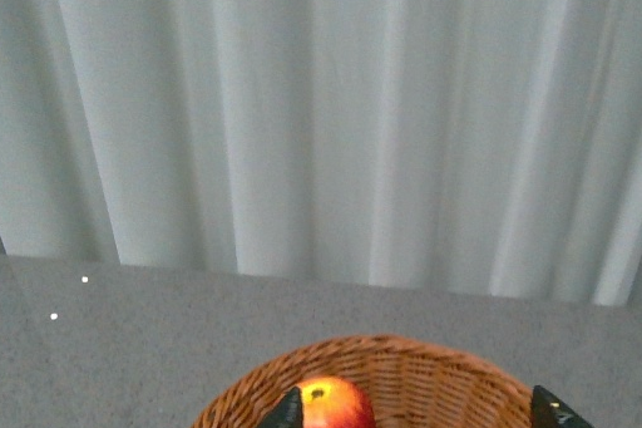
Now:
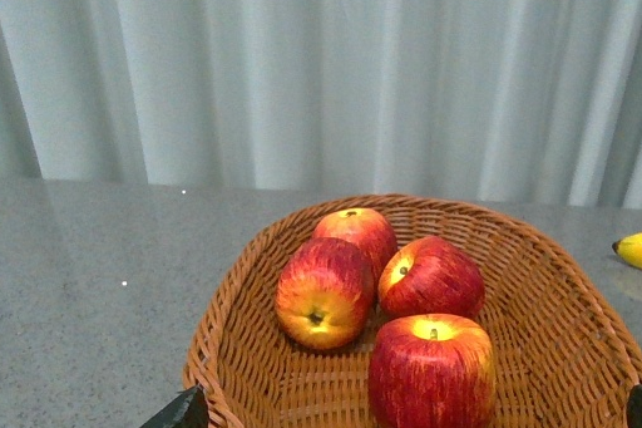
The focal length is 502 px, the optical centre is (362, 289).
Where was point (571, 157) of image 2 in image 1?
[599, 248]
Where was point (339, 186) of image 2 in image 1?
[332, 268]
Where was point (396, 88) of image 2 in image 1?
[395, 172]
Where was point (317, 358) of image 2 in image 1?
out of view
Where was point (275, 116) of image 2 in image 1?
[257, 197]
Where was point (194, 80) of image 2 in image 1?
[168, 155]
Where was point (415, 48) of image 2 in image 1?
[418, 127]
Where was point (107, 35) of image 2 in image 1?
[71, 104]
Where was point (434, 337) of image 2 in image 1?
out of view
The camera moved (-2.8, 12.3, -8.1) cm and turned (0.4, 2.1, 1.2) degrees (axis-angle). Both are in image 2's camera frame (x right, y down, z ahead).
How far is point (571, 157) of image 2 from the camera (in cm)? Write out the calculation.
Same point in image 1: (599, 248)
Lens distortion: small
Without the rotation = (599, 248) rotated by (-0.4, -2.1, -1.2) degrees = (576, 247)
Disparity in y = 247 - 157 = 90 px
Pixels from centre = 247 - 289 = -42 px
Depth = (focal length · move down - pixels from centre · move ahead) / disparity = (502 · 12.3 - (-42) · (-8.1)) / 90 = (6174.6 - 340.2) / 90 = 5834.4 / 90 = 64.8 cm
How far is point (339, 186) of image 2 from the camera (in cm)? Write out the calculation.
Same point in image 1: (332, 268)
Lens distortion: small
Without the rotation = (332, 268) rotated by (-0.4, -2.1, -1.2) degrees = (313, 272)
Disparity in y = 272 - 186 = 86 px
Pixels from centre = 272 - 289 = -17 px
Depth = (focal length · move down - pixels from centre · move ahead) / disparity = (502 · 12.3 - (-17) · (-8.1)) / 86 = (6174.6 - 137.7) / 86 = 6036.9 / 86 = 70.2 cm
